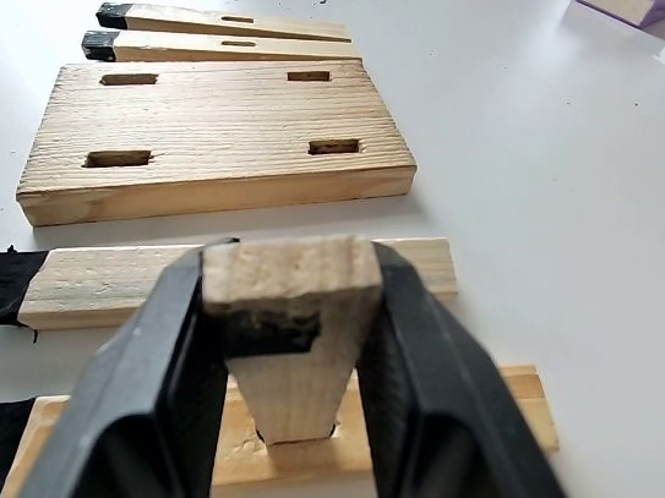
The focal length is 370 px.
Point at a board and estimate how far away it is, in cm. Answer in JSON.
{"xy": [139, 140], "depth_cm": 20.7}
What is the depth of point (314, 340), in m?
0.07
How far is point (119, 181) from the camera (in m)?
0.19
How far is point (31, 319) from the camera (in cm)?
14.9
